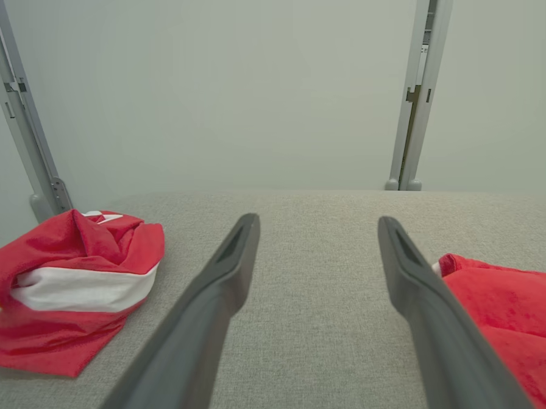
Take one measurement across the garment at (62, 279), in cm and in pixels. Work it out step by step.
True span ≈ 12.2 cm
Opposite edges: (43, 372), (77, 211)
Apparent span = √((77 − 43)² + (372 − 211)²) = 165 px
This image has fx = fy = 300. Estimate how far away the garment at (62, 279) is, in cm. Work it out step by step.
Depth = focal length × true span ÷ apparent span = 300 × 12.2 ÷ 165 = 22.2 cm
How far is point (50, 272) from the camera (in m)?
0.208
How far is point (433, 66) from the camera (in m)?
0.762
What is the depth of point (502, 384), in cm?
5.4
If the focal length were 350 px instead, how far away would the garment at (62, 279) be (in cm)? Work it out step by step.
Depth = focal length × true span ÷ apparent span = 350 × 12.2 ÷ 165 = 25.9 cm
